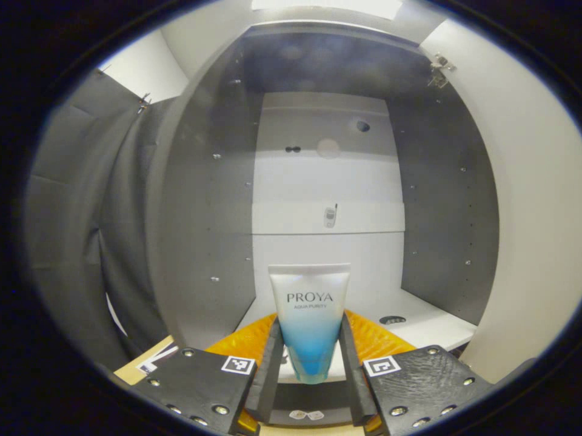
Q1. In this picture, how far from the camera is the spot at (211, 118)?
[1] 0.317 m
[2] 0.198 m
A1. [2] 0.198 m

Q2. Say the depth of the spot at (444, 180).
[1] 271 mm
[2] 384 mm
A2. [1] 271 mm

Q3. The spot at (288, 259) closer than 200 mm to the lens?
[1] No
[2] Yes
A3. [1] No

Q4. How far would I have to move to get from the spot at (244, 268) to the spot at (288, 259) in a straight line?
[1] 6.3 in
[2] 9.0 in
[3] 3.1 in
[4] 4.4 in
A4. [4] 4.4 in

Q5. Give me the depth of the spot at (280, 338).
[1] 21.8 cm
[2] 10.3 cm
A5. [2] 10.3 cm

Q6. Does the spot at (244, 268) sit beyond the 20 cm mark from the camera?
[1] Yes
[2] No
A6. [1] Yes

